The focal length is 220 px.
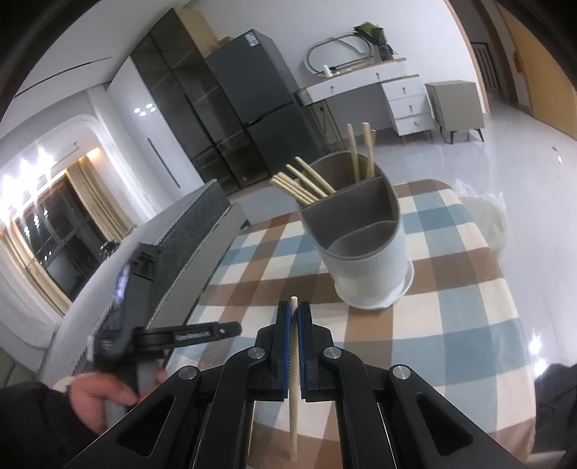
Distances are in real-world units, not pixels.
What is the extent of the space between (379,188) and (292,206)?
4.262 feet

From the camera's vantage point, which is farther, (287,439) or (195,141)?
(195,141)

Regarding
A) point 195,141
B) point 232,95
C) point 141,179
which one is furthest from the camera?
point 141,179

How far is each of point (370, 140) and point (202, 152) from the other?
224.5 centimetres

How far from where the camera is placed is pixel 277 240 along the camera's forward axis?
530 millimetres

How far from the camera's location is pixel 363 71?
3.920 ft

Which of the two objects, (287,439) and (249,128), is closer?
(287,439)

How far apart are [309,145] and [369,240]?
1.694m

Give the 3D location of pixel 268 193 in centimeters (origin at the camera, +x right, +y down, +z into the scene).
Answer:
(-23.4, -51.8, 195.7)

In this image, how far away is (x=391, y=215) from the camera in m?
0.256

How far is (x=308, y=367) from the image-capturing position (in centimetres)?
7.4

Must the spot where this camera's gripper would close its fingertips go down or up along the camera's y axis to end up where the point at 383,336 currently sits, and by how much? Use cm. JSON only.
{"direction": "down", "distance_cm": 6.8}

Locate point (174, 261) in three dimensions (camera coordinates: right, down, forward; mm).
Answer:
(-522, 45, 873)

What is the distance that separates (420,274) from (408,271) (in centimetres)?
3.1

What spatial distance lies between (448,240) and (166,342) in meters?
0.389

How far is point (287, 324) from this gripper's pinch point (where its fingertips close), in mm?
28

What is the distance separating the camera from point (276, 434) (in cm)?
19.5

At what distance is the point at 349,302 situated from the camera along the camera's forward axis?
0.283 meters

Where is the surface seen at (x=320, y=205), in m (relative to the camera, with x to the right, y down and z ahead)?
(0.031, -0.051, 0.251)

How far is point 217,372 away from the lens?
0.071 meters

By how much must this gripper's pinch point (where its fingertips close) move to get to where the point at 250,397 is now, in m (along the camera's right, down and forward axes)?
(-0.016, 0.014, -0.066)

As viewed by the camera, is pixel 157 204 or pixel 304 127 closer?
pixel 304 127

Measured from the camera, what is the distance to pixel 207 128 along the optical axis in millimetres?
1805

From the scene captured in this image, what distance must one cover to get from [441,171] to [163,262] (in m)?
1.529

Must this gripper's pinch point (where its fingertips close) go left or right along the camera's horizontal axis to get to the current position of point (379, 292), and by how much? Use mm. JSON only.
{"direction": "right", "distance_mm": 101}

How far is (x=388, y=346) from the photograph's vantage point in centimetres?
22.9

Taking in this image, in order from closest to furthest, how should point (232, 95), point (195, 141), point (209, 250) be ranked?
point (209, 250), point (232, 95), point (195, 141)
